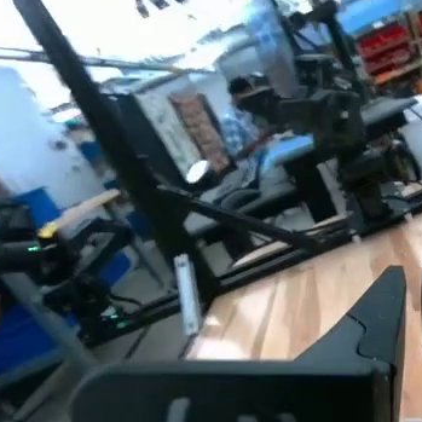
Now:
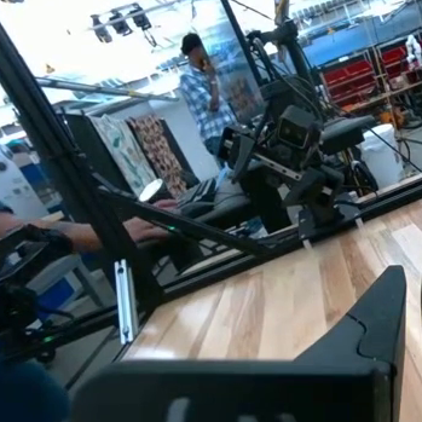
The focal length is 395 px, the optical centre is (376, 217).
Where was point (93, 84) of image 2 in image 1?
[137, 61]
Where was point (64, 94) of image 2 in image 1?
[111, 72]
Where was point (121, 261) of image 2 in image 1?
[182, 256]
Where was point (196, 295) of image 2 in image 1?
[252, 287]
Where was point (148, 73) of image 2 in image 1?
[187, 47]
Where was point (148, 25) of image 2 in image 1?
out of view
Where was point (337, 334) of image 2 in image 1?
on the gripper
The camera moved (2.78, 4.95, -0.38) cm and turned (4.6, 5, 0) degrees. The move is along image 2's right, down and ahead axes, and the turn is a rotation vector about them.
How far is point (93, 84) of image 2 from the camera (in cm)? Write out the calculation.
Match in image 1: (137, 61)
Lens distortion: too large to triangulate
Depth by eye ~ 416.5 cm
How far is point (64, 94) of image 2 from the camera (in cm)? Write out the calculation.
Match in image 1: (111, 72)
Lens distortion: too large to triangulate
Depth by eye ~ 404.4 cm
